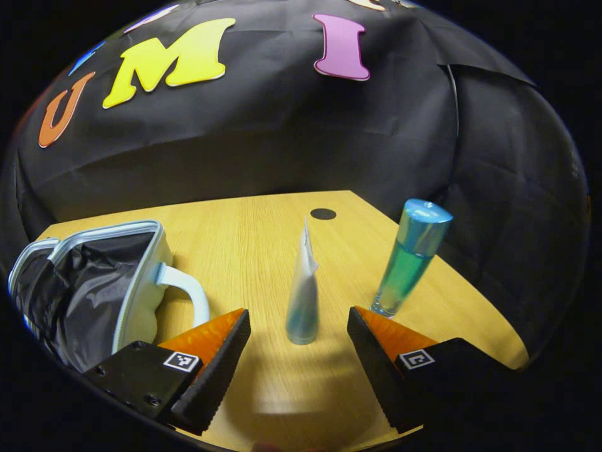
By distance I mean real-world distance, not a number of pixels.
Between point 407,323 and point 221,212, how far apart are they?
0.41 m

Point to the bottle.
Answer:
(409, 257)

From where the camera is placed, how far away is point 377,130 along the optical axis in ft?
1.49

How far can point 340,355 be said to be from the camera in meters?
0.15

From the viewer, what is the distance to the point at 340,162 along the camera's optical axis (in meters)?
0.49

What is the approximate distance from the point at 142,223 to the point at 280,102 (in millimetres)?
399

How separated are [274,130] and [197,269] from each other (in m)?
0.37

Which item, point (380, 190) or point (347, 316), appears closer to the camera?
point (347, 316)

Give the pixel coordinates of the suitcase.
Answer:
(108, 282)

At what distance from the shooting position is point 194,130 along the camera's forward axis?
0.36m

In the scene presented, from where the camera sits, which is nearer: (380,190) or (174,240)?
(174,240)

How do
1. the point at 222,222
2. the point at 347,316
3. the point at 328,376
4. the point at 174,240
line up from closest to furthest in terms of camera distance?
the point at 328,376 → the point at 347,316 → the point at 174,240 → the point at 222,222

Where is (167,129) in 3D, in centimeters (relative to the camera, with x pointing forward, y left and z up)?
(33.2, 31.2, 25.6)

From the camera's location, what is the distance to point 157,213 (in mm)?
393

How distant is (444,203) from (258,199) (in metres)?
0.58

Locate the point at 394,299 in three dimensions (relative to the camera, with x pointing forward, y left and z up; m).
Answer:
(0.156, -0.086, -0.076)

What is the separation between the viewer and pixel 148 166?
36.0 cm

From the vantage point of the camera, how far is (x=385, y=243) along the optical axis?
319 millimetres

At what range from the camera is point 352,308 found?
13.4 centimetres
